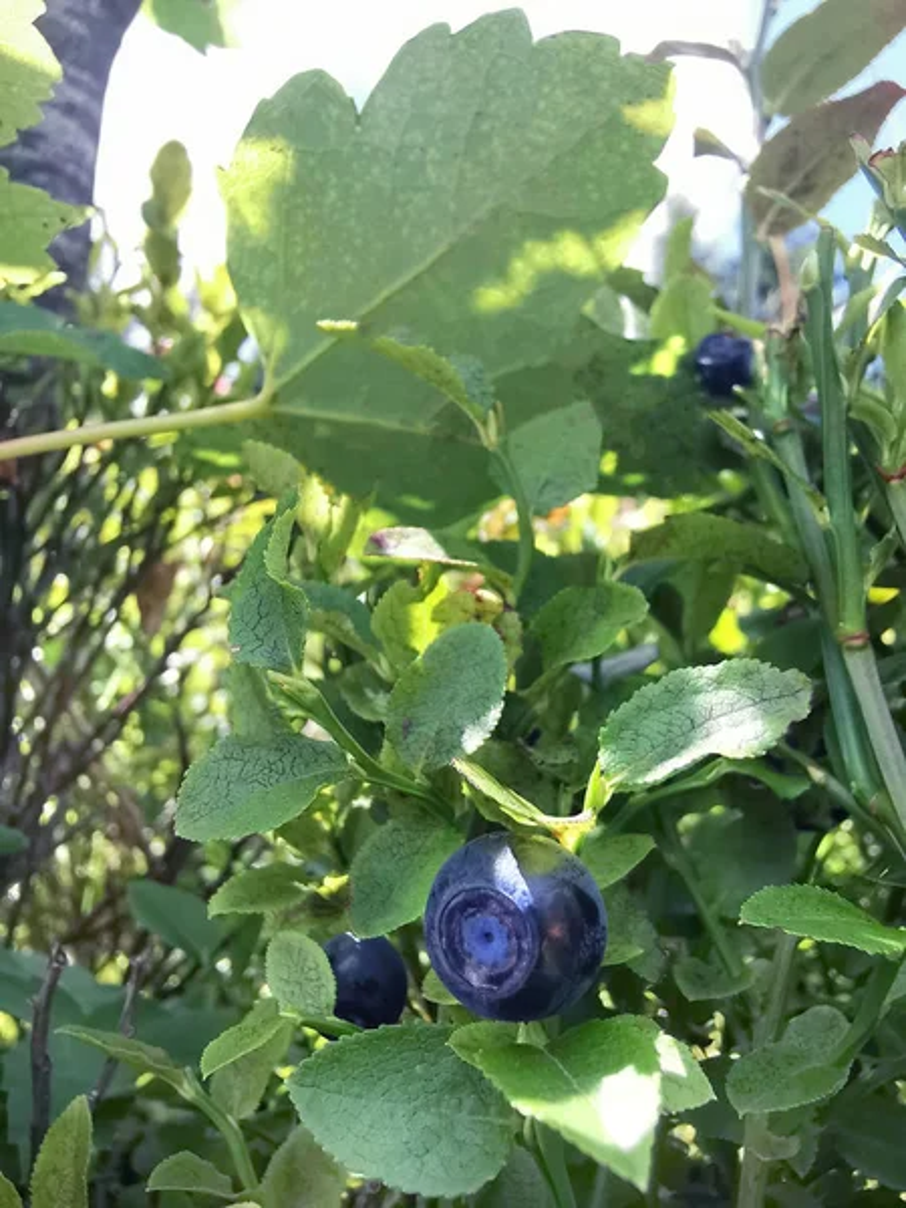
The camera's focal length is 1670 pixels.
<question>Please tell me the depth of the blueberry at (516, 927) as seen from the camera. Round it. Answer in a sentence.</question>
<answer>The camera is 8 centimetres from the blueberry at (516, 927).</answer>
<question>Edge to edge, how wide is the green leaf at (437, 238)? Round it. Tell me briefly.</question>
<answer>About 4 centimetres.</answer>
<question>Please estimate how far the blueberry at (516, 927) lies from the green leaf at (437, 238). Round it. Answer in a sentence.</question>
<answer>It's about 6 centimetres.</answer>
